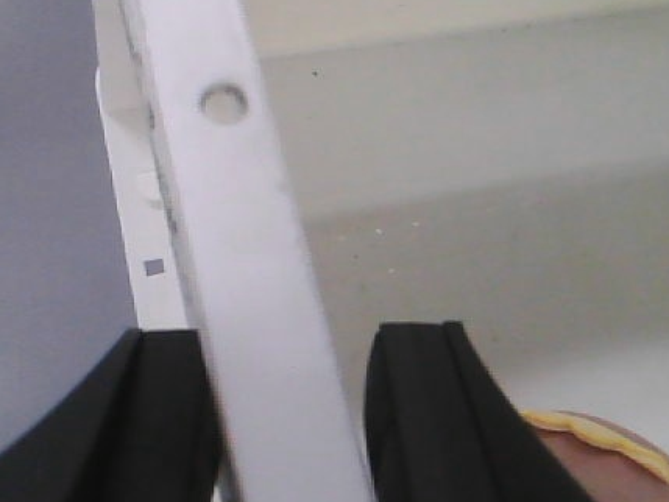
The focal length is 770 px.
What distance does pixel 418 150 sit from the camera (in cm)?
36.0

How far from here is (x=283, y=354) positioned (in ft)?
0.320

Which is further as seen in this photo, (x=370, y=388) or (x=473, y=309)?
(x=473, y=309)

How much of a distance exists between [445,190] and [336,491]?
0.277m

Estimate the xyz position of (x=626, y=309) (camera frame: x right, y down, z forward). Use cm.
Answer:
(13.1, 2.6, 36.1)

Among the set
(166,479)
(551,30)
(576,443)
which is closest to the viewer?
(166,479)

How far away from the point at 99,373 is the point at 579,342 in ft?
0.954

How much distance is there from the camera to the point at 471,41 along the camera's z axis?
38.0 centimetres

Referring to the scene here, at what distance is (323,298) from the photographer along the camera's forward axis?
343 mm

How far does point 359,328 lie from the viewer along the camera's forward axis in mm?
336

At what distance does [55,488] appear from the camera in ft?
0.239

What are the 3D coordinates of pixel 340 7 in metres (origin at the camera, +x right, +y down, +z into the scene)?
(0.003, -0.108, 0.333)

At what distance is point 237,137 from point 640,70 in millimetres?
347

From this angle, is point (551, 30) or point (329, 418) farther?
point (551, 30)

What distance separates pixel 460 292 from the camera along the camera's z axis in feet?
1.138

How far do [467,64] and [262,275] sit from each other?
30.2 cm

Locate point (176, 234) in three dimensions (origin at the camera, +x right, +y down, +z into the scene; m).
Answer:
(-0.022, -0.002, 0.105)

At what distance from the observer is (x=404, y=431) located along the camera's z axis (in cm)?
8.7

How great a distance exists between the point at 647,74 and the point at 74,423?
381 millimetres

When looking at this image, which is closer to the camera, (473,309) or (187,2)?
(187,2)

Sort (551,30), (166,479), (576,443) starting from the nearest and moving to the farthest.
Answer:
(166,479) → (576,443) → (551,30)

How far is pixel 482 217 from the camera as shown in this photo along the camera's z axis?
1.176 feet

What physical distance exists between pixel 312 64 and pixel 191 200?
27.3 cm
